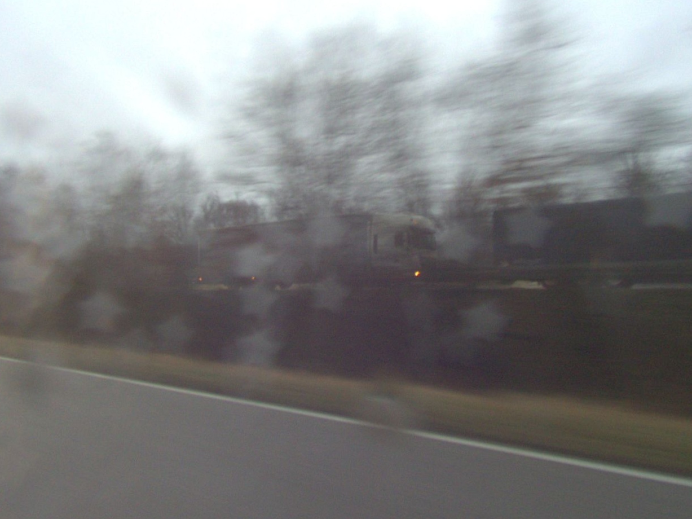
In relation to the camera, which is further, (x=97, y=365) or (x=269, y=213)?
(x=269, y=213)

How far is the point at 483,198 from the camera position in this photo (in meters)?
11.9

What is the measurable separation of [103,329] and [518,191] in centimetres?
1310

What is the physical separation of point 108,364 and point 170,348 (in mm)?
4015

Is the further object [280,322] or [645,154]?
[280,322]

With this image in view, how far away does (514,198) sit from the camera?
11.7 metres

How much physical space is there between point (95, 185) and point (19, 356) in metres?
11.3

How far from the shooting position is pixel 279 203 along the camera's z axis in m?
18.3

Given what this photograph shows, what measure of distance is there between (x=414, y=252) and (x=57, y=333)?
1262 cm

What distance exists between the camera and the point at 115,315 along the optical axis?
1714 centimetres

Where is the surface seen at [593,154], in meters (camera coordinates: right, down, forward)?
(4.02, -1.67, 9.75)

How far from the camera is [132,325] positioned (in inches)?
644

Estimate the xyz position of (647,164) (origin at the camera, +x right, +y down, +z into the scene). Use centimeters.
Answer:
(486, -149, 975)

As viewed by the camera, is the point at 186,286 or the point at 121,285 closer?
the point at 186,286

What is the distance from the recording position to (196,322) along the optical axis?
14.8 metres

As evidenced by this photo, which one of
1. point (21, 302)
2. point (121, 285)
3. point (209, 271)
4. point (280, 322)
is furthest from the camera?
point (21, 302)

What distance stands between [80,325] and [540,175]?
14951mm

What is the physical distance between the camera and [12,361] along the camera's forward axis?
36.7 ft

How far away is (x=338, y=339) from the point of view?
12505mm

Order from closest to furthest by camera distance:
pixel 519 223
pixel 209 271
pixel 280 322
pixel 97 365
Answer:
pixel 97 365 < pixel 519 223 < pixel 280 322 < pixel 209 271

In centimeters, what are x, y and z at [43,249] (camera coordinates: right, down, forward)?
(-1148, -39, 2038)

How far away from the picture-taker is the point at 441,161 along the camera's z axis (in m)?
14.6

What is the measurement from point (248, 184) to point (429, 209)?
21.0 feet
